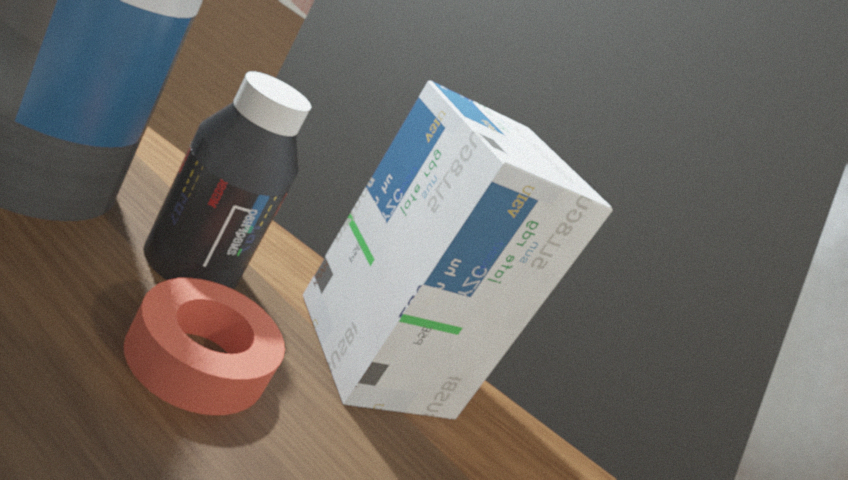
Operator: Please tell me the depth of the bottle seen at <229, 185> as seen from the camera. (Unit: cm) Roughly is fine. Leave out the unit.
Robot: 30
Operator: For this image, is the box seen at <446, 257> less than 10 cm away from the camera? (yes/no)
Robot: no
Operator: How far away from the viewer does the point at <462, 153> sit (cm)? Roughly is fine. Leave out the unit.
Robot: 28
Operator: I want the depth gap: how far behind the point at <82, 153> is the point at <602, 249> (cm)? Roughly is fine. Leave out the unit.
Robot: 31
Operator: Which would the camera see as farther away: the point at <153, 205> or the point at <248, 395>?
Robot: point at <153, 205>
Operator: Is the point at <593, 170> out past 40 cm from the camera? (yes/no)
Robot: yes
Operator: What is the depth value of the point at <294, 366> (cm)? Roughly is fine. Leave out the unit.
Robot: 31
